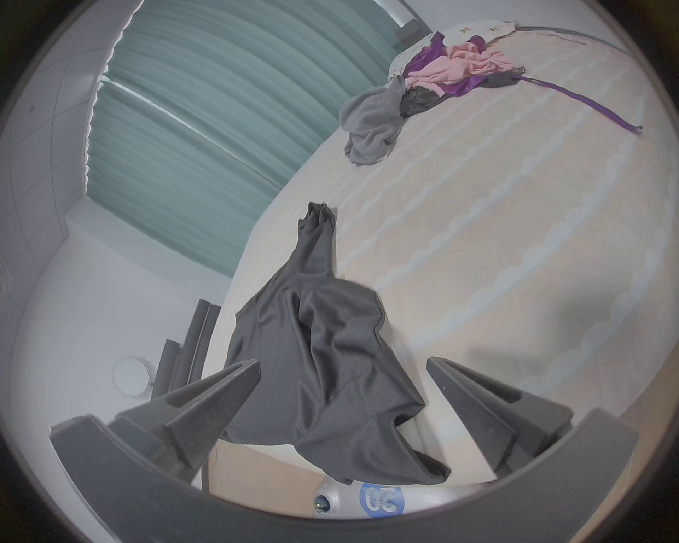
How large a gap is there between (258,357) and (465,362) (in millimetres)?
365

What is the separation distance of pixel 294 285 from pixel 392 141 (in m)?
0.372

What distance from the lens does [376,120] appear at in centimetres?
32.4

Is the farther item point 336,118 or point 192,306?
point 192,306

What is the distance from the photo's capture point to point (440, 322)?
140mm

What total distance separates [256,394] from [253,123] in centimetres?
174.8

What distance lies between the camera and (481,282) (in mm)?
127

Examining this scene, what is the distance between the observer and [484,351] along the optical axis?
105 millimetres

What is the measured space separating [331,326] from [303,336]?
59mm

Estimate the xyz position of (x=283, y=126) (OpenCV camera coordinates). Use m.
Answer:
(-0.448, -1.173, 1.204)

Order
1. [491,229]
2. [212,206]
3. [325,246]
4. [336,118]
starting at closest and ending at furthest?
1. [491,229]
2. [325,246]
3. [336,118]
4. [212,206]

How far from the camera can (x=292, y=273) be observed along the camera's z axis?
1.215ft

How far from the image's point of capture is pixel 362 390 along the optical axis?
15.4cm

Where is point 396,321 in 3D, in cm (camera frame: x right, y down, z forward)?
(5.6, 4.8, 17.2)

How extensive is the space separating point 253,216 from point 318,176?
4.821 feet

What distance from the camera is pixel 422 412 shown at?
0.114 meters

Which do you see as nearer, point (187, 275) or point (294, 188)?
point (294, 188)

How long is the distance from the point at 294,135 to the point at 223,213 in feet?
3.645

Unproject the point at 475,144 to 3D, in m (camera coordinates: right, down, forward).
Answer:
(0.184, -0.171, 0.179)

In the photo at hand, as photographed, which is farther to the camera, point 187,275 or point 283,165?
point 187,275

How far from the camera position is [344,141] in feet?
2.162

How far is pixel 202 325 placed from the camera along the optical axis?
190.7 centimetres

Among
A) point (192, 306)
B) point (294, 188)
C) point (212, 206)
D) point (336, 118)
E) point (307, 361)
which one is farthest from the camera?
point (192, 306)
